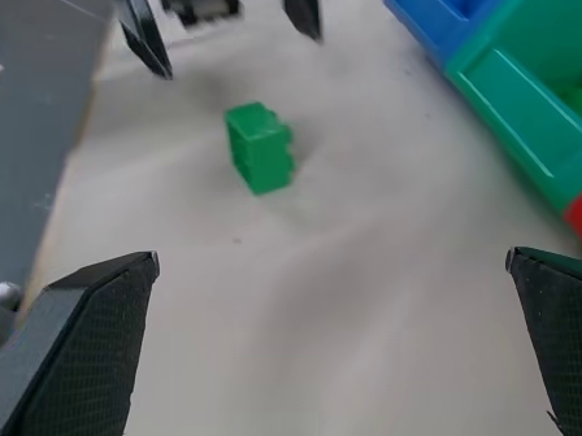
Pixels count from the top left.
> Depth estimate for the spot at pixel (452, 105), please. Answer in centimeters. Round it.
31 centimeters
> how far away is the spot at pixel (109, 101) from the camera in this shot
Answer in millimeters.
343 millimeters
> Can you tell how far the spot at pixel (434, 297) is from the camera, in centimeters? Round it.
20 centimeters
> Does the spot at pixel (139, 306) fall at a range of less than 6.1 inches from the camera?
Yes
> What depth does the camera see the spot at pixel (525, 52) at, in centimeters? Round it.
26 centimeters
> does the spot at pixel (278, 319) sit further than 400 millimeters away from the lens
No
